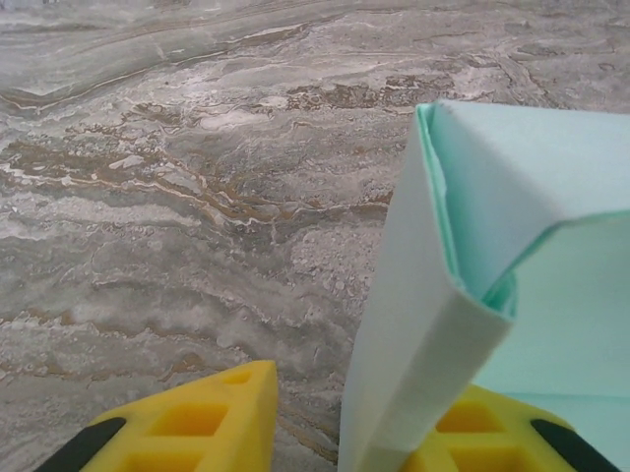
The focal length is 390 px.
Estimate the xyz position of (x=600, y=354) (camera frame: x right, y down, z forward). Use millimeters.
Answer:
(84, 35, 114)

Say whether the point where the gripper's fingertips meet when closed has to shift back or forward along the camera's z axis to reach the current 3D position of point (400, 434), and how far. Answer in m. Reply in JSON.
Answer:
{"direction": "back", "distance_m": 0.037}

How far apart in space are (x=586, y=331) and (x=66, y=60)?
1.030 ft

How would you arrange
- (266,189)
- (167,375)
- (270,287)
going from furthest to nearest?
(266,189), (270,287), (167,375)

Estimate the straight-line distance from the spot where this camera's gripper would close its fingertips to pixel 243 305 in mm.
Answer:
69

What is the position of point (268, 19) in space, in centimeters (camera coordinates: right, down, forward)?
(-4.1, -17.4, 30.7)

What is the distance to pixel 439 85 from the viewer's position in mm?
267

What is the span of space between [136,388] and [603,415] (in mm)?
157

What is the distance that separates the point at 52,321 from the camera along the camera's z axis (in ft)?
0.471

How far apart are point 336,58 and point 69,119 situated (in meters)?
0.177

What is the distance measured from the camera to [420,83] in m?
0.266

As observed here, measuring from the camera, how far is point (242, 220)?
18.0cm

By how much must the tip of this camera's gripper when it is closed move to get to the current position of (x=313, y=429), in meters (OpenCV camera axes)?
(-0.003, 0.029, 0.036)

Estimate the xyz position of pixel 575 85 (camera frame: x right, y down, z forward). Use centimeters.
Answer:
(18.8, -11.2, 28.1)

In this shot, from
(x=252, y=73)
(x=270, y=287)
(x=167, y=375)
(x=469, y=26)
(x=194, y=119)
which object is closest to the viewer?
(x=167, y=375)

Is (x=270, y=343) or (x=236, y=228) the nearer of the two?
(x=270, y=343)

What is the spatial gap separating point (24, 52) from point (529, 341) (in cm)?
32.9

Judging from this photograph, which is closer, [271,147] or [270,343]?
[270,343]

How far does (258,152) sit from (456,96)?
0.143 metres

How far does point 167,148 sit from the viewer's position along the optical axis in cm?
20.6

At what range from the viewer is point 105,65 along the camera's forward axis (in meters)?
0.250

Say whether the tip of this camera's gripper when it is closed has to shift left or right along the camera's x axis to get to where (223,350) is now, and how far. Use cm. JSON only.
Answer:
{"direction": "left", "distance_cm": 3.7}

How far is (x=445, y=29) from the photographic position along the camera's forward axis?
320 mm

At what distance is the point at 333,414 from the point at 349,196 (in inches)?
4.07

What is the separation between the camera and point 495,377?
0.120 m

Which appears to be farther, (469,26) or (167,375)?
(469,26)

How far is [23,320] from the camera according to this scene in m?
0.143
